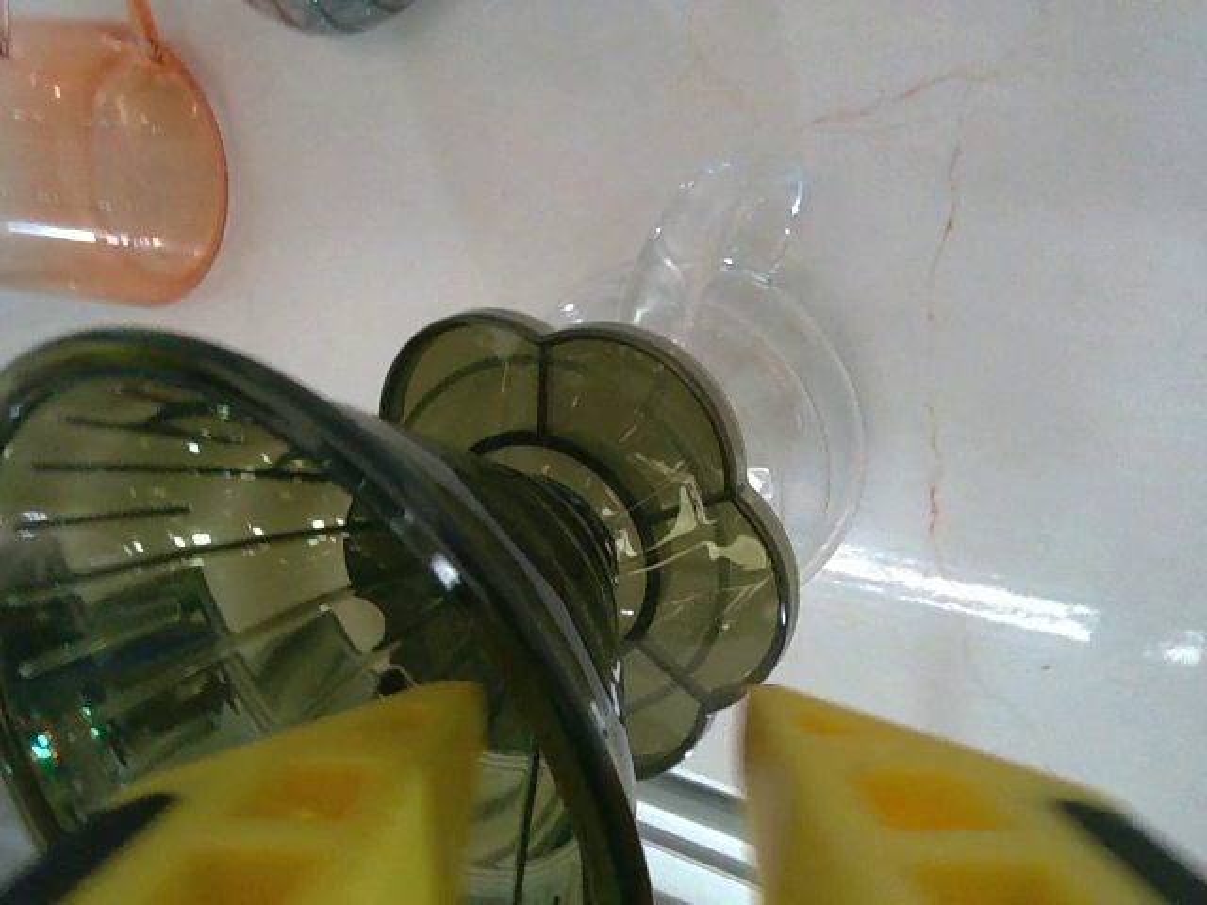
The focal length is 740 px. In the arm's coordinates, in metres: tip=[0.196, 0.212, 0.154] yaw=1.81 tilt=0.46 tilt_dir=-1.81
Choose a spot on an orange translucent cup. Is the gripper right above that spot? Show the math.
Orange translucent cup: at (104, 180)
Spot straight below the gripper: (710, 580)
Gap right in the picture ≈ -0.288 m
Gap up in the picture ≈ 0.087 m
Picture right, in the arm's axes = (cos(yaw), sin(yaw)) = (cos(1.81), sin(1.81)) = (-0.237, 0.972)
Picture up, in the arm's axes = (-sin(yaw), cos(yaw)) = (-0.972, -0.237)
Move = gap right × picture right + gap up × picture up = -0.288 × (-0.237, 0.972) + 0.087 × (-0.972, -0.237) = (-0.016, -0.301) m
Goal = tip + move = (0.196, 0.212) + (-0.016, -0.301) = (0.180, -0.089) m
Length of the move = √((-0.016)² + (-0.301)²) = 0.301 m
Lined up (within 0.02 m)? 0.301 ≥ 0.02, so no
